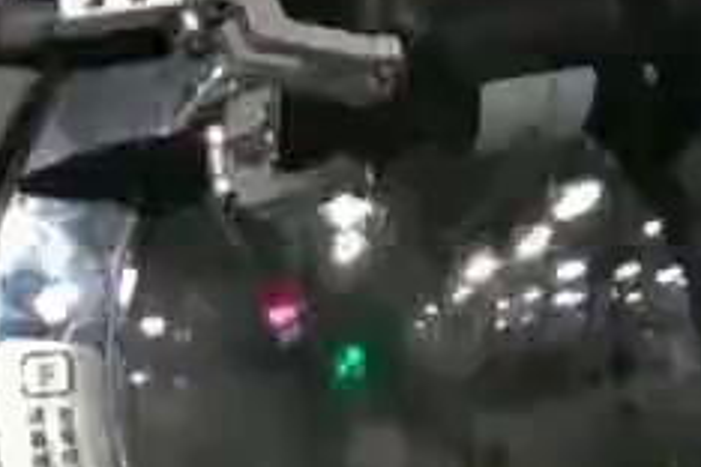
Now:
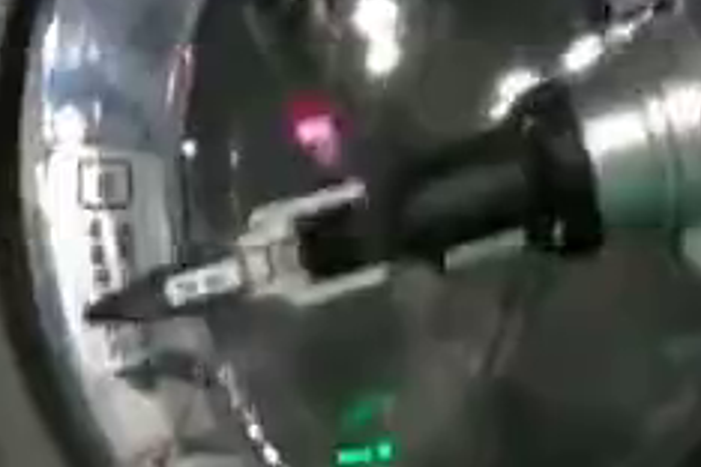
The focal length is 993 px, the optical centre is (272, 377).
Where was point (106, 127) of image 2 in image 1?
[52, 322]
